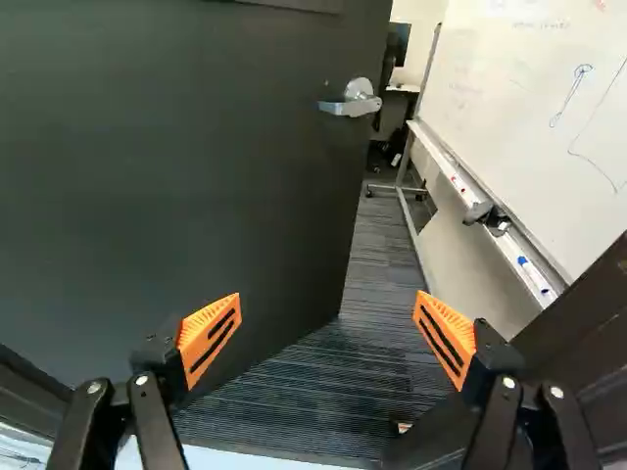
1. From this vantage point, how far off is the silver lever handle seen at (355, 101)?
19.8 in
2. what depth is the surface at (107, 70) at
12.9 in
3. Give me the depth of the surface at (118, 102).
13.9 in
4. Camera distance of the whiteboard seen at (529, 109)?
27.3 in
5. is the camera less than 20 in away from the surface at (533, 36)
no
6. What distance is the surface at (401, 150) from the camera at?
108.7 in
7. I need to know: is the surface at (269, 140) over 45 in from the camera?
no
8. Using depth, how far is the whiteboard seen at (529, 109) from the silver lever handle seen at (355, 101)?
23.6 in
